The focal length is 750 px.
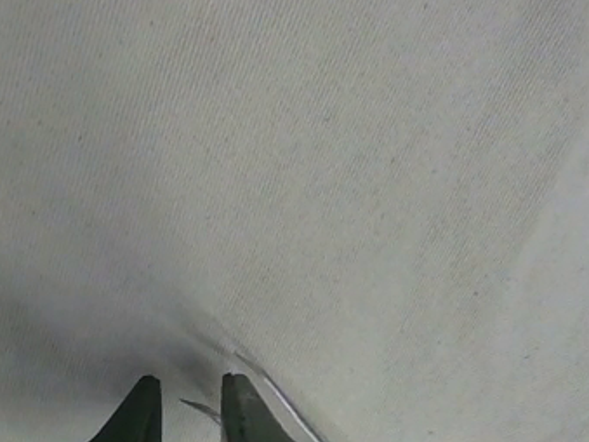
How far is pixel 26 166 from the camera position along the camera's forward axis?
122 mm

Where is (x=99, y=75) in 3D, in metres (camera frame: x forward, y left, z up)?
(0.121, 0.032, 0.023)

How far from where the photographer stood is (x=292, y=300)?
149 millimetres

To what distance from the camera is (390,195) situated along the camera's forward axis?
0.489 feet

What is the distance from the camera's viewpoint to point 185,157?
131mm

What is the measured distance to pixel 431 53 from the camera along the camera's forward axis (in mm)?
141

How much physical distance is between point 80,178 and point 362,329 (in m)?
0.067

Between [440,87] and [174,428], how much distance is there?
84mm

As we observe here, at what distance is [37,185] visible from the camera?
12.4cm

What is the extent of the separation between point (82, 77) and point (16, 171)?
19 millimetres

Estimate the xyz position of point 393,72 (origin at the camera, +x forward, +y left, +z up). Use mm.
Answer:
(140, -17, 26)

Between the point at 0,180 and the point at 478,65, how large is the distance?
0.288ft

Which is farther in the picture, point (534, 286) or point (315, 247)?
point (534, 286)

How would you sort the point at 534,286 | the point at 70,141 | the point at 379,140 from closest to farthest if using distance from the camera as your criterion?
the point at 70,141
the point at 379,140
the point at 534,286

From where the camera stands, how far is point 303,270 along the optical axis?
0.148 meters

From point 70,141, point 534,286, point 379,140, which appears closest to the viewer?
point 70,141

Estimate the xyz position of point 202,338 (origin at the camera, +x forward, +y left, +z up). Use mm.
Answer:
(145, 18, -23)

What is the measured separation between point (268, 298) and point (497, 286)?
51 millimetres

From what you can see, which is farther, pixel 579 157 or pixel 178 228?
pixel 579 157

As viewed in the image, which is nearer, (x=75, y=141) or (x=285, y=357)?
(x=75, y=141)

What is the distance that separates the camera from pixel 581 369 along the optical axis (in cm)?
18.4

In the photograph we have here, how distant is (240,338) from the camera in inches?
5.83
